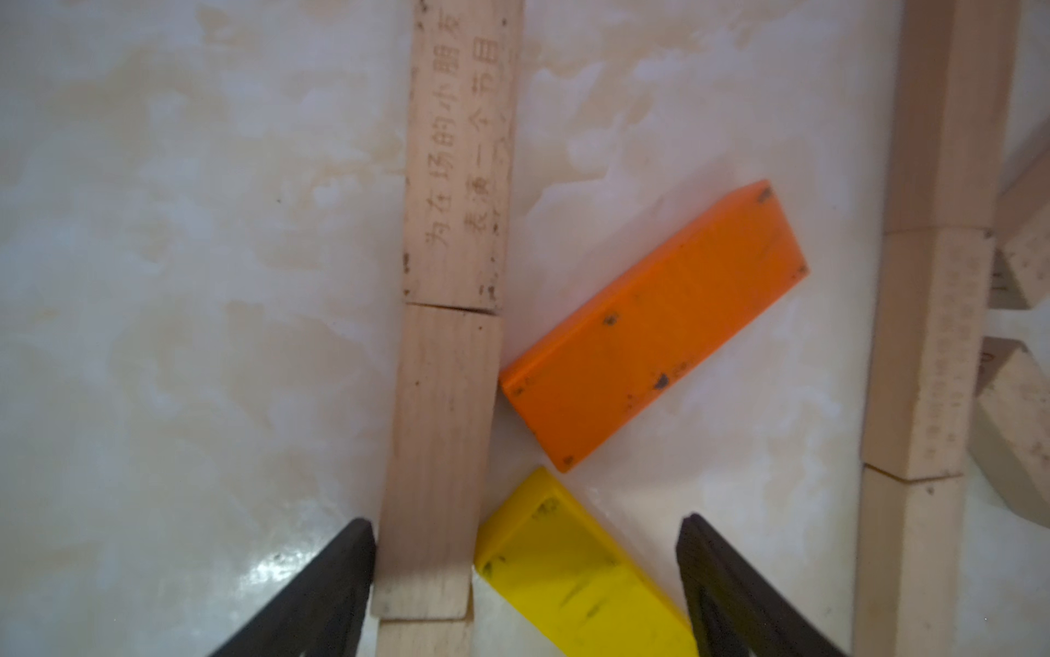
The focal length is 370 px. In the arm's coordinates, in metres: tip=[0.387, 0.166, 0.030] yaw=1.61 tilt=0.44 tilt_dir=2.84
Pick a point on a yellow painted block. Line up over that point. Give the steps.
Yellow painted block: pixel (548, 557)
Going straight down, the gripper lands at: (521, 533)
Offset right in the picture ≈ 0.008 m
Offset up in the picture ≈ -0.007 m
Picture right, in the arm's axes = (cos(yaw), sin(yaw)) = (cos(1.61), sin(1.61)) = (-0.039, 0.999)
Picture up, in the arm's axes = (-sin(yaw), cos(yaw)) = (-0.999, -0.039)
Move = offset right × picture right + offset up × picture up = 0.008 × (-0.039, 0.999) + (-0.007) × (-0.999, -0.039) = (0.007, 0.008) m
Goal = tip + move = (0.387, 0.166) + (0.007, 0.008) = (0.394, 0.174) m
Length of the move = √(0.007² + 0.008²) = 0.011 m
Lined up to begin with (within 0.02 m)? 0.011 < 0.02, so yes
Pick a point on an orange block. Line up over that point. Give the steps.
Orange block: pixel (701, 286)
Going straight down, the gripper lands at: (521, 533)
Offset right in the picture ≈ 0.048 m
Offset up in the picture ≈ 0.061 m
Picture right, in the arm's axes = (cos(yaw), sin(yaw)) = (cos(1.61), sin(1.61)) = (-0.039, 0.999)
Picture up, in the arm's axes = (-sin(yaw), cos(yaw)) = (-0.999, -0.039)
Move = offset right × picture right + offset up × picture up = 0.048 × (-0.039, 0.999) + 0.061 × (-0.999, -0.039) = (-0.063, 0.046) m
Goal = tip + move = (0.387, 0.166) + (-0.063, 0.046) = (0.324, 0.212) m
Length of the move = √((-0.063)² + 0.046²) = 0.078 m
Lined up to begin with (within 0.02 m)? 0.078 ≥ 0.02, so no
